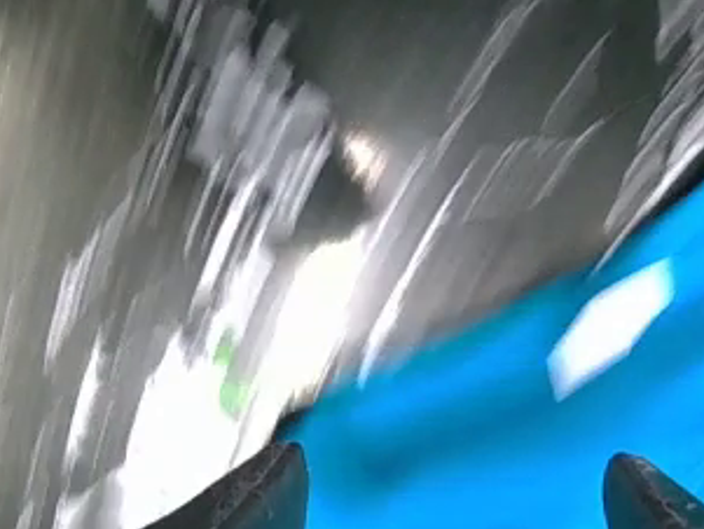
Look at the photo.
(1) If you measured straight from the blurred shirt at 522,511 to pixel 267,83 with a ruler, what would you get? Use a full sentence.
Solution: Between the blurred shirt at 522,511 and pixel 267,83, the distance is 0.134 meters.
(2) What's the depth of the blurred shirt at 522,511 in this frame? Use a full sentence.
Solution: The blurred shirt at 522,511 appears at a camera distance of 0.250 meters.
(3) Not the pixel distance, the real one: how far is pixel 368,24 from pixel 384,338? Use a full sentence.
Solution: The segment joining pixel 368,24 and pixel 384,338 has a length of 0.075 meters.
